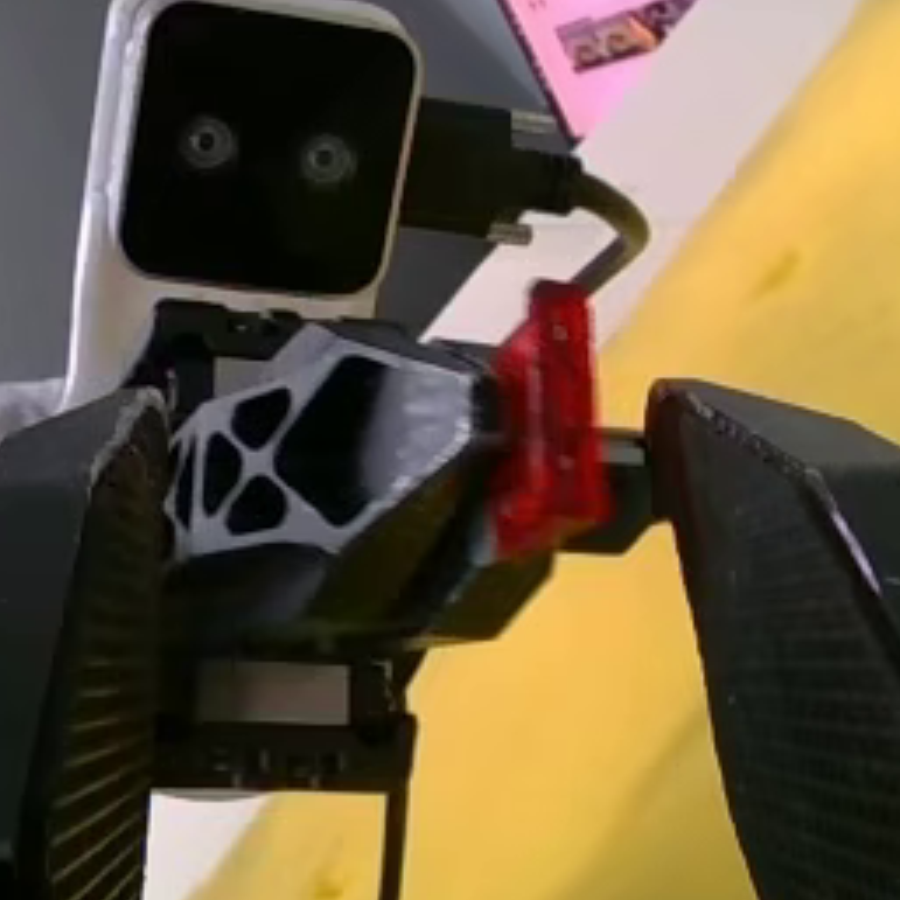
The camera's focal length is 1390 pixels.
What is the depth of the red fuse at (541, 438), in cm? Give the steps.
Real size: about 1.8 cm
Edge pixels: (529, 297), (552, 548)
Apparent size = sqrt((552 - 529)^2 + (548 - 297)^2) = 252 px
Distance = focal length * real size / apparent size = 1390 * 1.8 / 252 = 9.9 cm
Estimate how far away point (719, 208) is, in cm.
59.4
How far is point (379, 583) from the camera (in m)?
0.111
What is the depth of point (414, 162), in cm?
21.3
